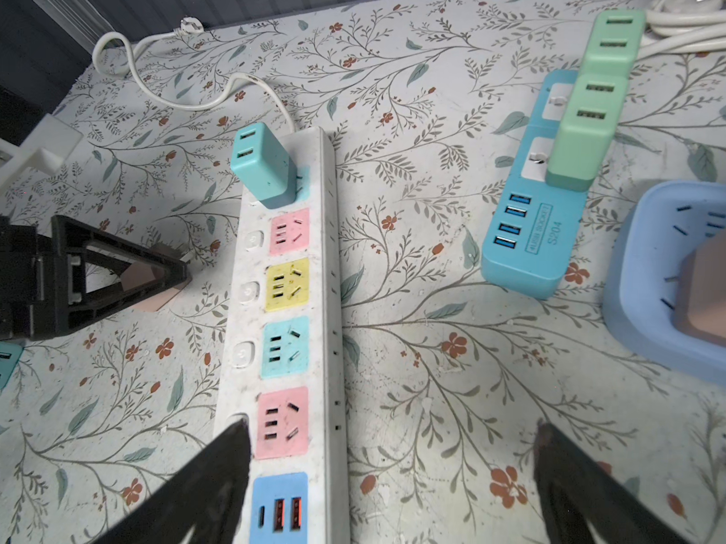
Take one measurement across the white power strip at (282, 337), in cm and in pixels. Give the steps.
Actual size: about 8.1 cm
Endpoints: (225, 339), (341, 335)
Size in the image = sqrt((341 - 225)^2 + (339 - 335)^2) = 116 px
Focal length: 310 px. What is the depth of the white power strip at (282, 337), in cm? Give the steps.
Distance = focal length * actual size / size in the image = 310 * 8.1 / 116 = 21.6 cm
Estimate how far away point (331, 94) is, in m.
0.34
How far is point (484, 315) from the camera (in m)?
0.20
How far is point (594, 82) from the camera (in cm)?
16.2
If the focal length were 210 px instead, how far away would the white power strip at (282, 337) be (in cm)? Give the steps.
Distance = focal length * actual size / size in the image = 210 * 8.1 / 116 = 14.7 cm
